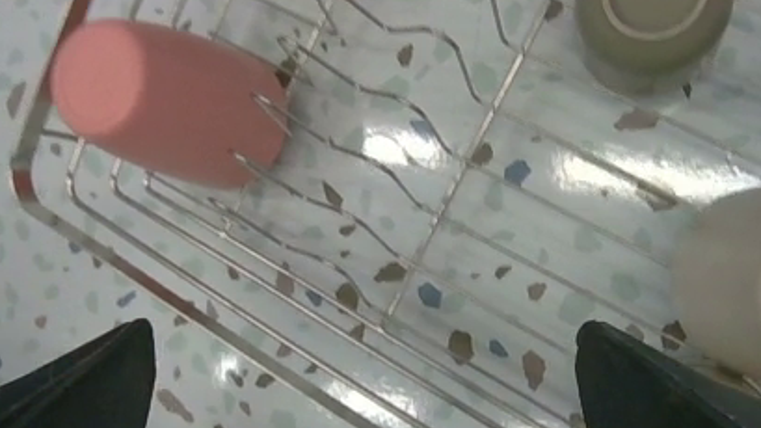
[request] If the robot shifts sideways to the camera's right, does it go away from or toward the pink cup?
[reply] away from
[request] Would turning the camera left swing it away from or toward the pink cup?
[reply] toward
